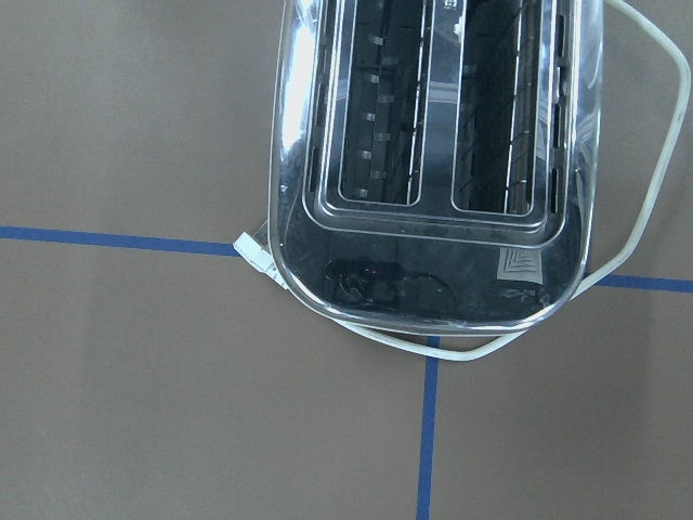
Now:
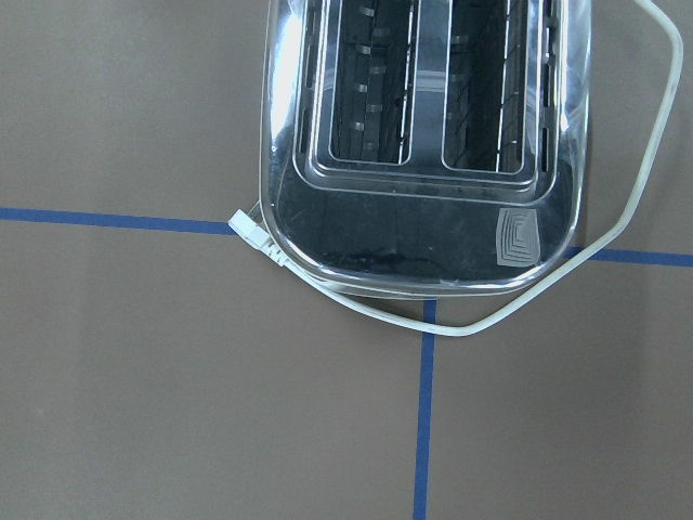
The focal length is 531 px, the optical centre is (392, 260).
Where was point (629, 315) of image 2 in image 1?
[633, 342]
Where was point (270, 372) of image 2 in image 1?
[273, 394]
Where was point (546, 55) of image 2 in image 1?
[556, 95]
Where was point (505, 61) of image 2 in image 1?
[514, 96]
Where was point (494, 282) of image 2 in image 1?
[502, 323]
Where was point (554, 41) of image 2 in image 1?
[565, 81]
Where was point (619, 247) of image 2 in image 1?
[624, 273]
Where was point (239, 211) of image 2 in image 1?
[245, 234]
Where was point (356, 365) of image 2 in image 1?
[359, 389]
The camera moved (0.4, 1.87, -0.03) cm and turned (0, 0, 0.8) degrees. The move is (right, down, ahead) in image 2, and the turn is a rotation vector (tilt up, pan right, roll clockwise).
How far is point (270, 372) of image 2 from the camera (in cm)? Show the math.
Match in image 1: (273, 394)
Lens distortion: small
With the camera's turn undone = (273, 394) rotated by (0, 0, -0.8) degrees = (275, 396)
Shift in y = 396 - 372 = 24 px
Pixels from centre = 396 - 260 = 136 px
Depth = (focal length × move down - pixels from centre × move ahead) / shift = (531 × 1.87 - 136 × (-0.03)) / 24 = (992.97 - (-4.08)) / 24 = 997.05 / 24 = 41.5 cm
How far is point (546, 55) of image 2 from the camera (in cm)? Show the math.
Match in image 1: (556, 95)
Lens distortion: small
With the camera's turn undone = (556, 95) rotated by (0, 0, -0.8) degrees = (554, 93)
Shift in y = 93 - 55 = 38 px
Pixels from centre = 93 - 260 = -167 px
Depth = (focal length × move down - pixels from centre × move ahead) / shift = (531 × 1.87 - (-167) × (-0.03)) / 38 = (992.97 - 5.01) / 38 = 987.96 / 38 = 26.0 cm
